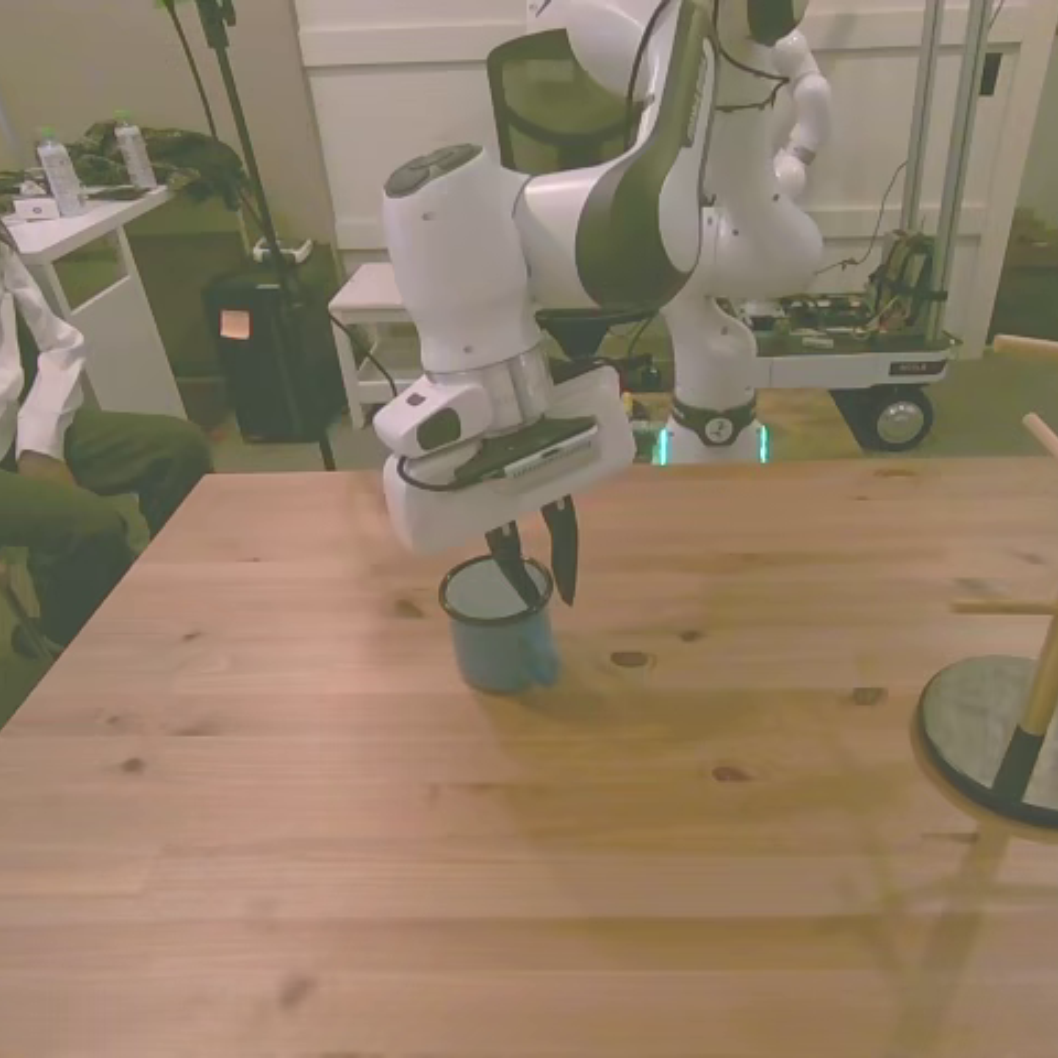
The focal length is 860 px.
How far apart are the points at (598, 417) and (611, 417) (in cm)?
1.1
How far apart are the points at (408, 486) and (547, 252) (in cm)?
18.8
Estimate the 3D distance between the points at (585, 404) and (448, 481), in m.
0.121
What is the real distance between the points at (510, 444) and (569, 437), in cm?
4.9
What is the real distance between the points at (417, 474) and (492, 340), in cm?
10.5
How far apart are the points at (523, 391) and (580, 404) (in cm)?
7.0
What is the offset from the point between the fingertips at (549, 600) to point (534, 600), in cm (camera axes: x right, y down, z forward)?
-1.1, -0.2, -2.2
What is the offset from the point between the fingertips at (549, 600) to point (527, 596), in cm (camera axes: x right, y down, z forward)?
-1.6, -0.6, -2.7
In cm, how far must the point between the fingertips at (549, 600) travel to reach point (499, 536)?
8.7
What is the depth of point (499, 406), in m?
0.595
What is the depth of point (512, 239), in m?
0.571
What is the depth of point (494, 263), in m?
0.560
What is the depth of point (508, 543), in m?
0.667
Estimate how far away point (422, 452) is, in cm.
59.4
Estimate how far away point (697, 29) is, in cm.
63.2
